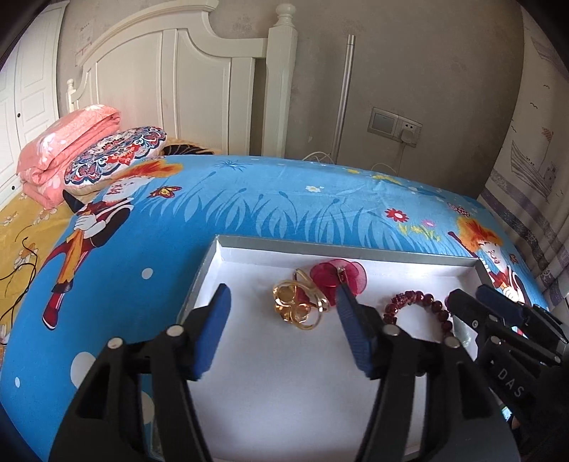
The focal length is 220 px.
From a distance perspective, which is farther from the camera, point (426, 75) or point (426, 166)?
point (426, 166)

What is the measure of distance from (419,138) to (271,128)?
0.486 meters

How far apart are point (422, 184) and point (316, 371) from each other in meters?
0.424

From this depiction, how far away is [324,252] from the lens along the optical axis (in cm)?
18.1

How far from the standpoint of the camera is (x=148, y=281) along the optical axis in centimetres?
16.8

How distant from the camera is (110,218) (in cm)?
22.0

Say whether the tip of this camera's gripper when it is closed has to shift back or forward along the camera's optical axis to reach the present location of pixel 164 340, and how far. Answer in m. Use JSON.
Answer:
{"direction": "back", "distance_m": 0.063}

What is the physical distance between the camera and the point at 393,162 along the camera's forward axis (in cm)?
64.4

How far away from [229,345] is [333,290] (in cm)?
8.6

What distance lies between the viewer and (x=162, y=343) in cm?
6.6

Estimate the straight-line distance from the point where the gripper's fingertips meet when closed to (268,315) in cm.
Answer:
3.8

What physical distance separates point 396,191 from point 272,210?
8.84 inches

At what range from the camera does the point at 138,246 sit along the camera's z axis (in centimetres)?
19.6

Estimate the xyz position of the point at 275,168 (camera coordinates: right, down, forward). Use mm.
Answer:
(-14, -103, 335)

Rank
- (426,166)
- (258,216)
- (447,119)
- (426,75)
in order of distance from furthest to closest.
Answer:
(426,166), (447,119), (426,75), (258,216)

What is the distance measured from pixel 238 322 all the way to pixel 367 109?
68.0cm

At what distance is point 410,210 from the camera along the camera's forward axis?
30.0 centimetres

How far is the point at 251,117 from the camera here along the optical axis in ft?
2.129

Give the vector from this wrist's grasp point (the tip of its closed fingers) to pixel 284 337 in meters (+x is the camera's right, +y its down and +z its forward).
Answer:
(0.001, 0.039, 0.013)

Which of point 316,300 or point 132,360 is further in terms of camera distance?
point 316,300

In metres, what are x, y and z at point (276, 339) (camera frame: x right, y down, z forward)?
(-0.005, 0.074, 0.143)

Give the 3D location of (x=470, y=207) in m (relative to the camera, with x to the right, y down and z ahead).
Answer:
(0.419, -0.060, 0.357)

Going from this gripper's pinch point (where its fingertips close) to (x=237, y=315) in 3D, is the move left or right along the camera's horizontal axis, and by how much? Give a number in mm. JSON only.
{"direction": "left", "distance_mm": 34}

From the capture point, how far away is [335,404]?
0.355 feet

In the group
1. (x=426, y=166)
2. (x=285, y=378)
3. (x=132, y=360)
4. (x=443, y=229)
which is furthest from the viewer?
(x=426, y=166)

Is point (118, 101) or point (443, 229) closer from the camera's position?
point (443, 229)

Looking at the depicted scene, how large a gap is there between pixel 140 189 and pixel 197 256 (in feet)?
0.547
